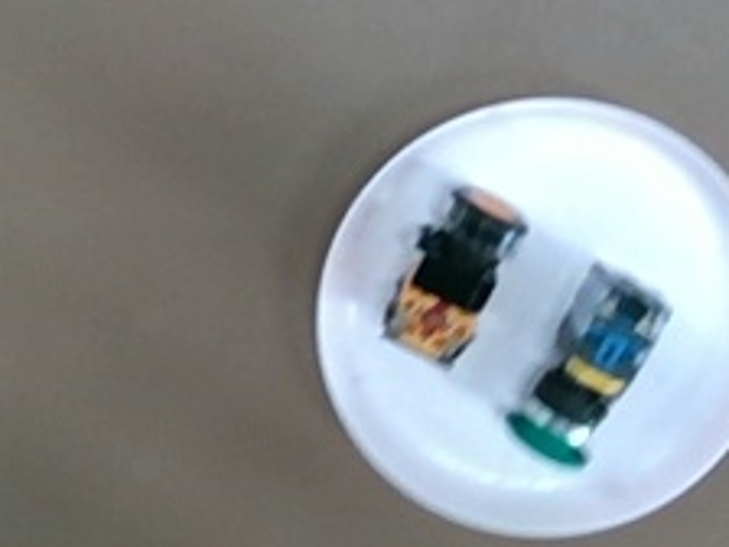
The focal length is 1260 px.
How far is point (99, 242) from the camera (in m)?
0.54
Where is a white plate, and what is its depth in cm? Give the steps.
Pixel: (623, 193)
Endpoints: (546, 99), (546, 535)
Span in pixels = 535 − 99 = 436 px
Physical span ≈ 18.6 cm
Depth = focal length × physical span ÷ span in pixels = 1260 × 18.6 ÷ 436 = 53.8 cm
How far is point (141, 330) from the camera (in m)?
0.55
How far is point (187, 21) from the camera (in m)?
0.52
